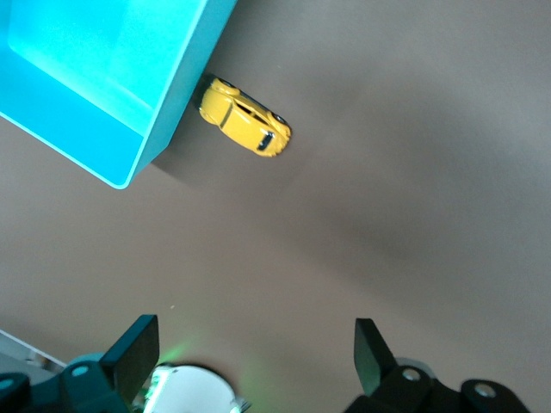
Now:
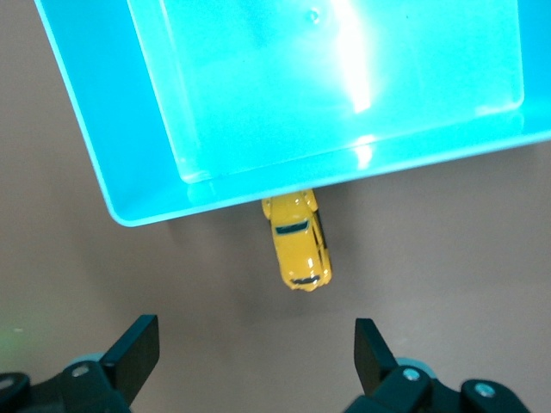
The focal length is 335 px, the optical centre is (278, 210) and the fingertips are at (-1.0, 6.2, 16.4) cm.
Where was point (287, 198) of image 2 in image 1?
[209, 98]
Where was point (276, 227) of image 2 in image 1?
[220, 124]
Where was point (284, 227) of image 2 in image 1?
[223, 120]
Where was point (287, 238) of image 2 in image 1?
[228, 126]
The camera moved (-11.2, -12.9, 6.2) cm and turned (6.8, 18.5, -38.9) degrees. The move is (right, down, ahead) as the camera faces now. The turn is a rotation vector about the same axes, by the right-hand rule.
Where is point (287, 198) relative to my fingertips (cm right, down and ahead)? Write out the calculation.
Same point in image 1: (209, 98)
Lens distortion: small
Without the rotation = (209, 98) rotated by (-6.8, -18.5, 38.9) degrees = (180, 76)
Parallax in y = 76 - 198 = -122 px
Pixels from centre = 76 - 210 = -134 px
Depth = (focal length * move down - pixels from centre * move ahead) / parallax = (335 * (-12.9) - (-134) * 6.2) / (-122) = (-4321.5 - (-830.8)) / (-122) = -3490.7 / (-122) = 28.6 cm
Right of the camera = (x - centre x) * depth / focal length = (287 - 278) * 28.6 / 335 = 0.8 cm
Down from the camera = (y - centre y) * depth / focal length = (198 - 210) * 28.6 / 335 = -1.0 cm
Offset = (right, down, depth) - fingertips = (0.8, -1.0, 28.6) - (-1.0, 6.2, 16.4) = (1.8, -7.2, 12.2) cm
Would closing now pinch that exact spot? no
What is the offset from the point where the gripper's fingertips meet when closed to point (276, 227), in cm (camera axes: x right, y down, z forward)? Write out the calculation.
Same point in image 1: (220, 124)
Lens distortion: small
Without the rotation = (220, 124) rotated by (-6.8, -18.5, 38.9) degrees = (171, 103)
Parallax in y = 103 - 227 = -124 px
Pixels from centre = 103 - 210 = -107 px
Depth = (focal length * move down - pixels from centre * move ahead) / parallax = (335 * (-12.9) - (-107) * 6.2) / (-124) = (-4321.5 - (-663.4)) / (-124) = -3658.1 / (-124) = 29.5 cm
Right of the camera = (x - centre x) * depth / focal length = (276 - 278) * 29.5 / 335 = -0.2 cm
Down from the camera = (y - centre y) * depth / focal length = (227 - 210) * 29.5 / 335 = 1.5 cm
Offset = (right, down, depth) - fingertips = (-0.2, 1.5, 29.5) - (-1.0, 6.2, 16.4) = (0.8, -4.7, 13.1) cm
Would closing now pinch that exact spot? no
